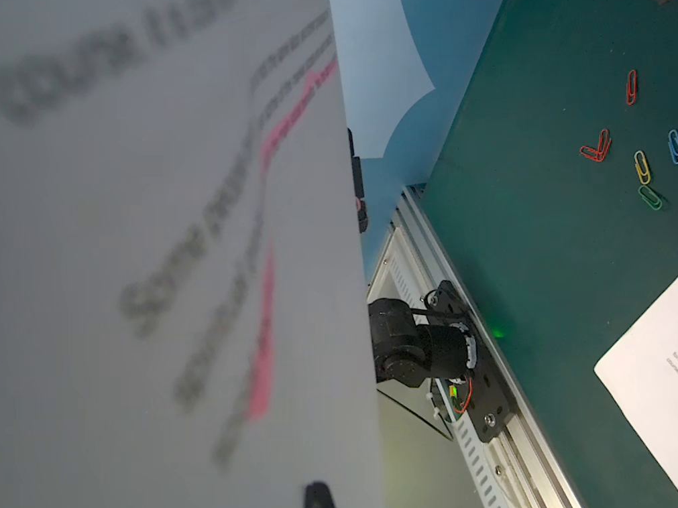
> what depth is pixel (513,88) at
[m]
0.581 m
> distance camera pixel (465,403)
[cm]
58.1 cm
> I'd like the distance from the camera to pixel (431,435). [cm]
67.0 cm
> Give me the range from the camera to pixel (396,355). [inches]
20.3 in
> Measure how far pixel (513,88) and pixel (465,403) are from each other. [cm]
36.7 cm
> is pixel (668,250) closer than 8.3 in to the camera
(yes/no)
no
